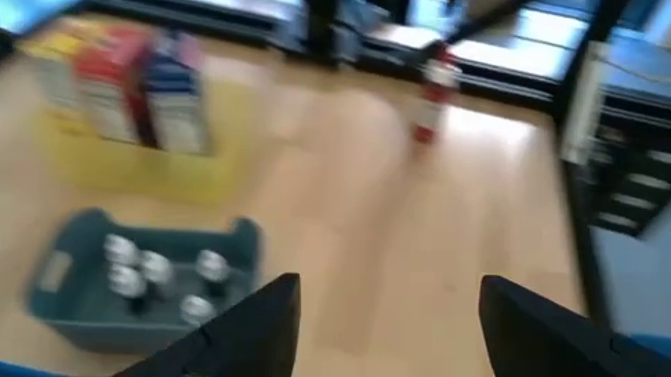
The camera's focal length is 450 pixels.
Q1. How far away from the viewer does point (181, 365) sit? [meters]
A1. around 0.061 m

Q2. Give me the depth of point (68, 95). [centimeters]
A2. around 41.0 cm

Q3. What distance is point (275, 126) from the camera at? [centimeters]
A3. around 55.5 cm

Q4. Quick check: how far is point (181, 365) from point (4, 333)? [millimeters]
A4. around 369 mm

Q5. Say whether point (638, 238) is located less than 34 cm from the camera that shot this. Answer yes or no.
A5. no

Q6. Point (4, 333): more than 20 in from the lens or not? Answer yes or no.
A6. no

